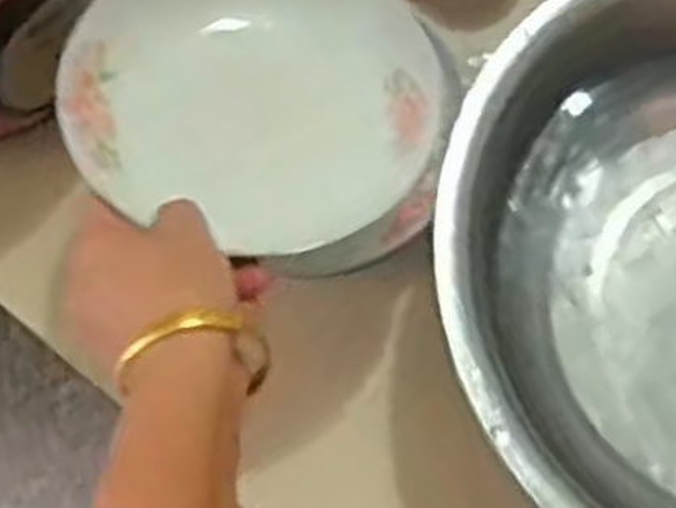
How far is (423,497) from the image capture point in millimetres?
616

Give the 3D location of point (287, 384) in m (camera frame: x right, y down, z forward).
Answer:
(-0.025, 0.065, 0.607)

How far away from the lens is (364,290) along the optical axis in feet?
2.035

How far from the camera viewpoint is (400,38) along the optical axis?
57.4 cm

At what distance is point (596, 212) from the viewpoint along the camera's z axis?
2.085ft

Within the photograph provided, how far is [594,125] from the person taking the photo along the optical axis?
2.117ft

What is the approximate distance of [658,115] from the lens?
0.644m

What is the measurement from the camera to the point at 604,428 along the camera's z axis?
606 mm

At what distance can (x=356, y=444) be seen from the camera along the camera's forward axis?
0.609 m

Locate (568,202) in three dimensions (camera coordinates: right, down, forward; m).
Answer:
(0.124, -0.028, 0.631)

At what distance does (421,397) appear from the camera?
0.629 m

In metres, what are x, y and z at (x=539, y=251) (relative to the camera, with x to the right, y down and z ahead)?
(0.107, -0.002, 0.625)

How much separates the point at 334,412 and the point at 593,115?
0.214m
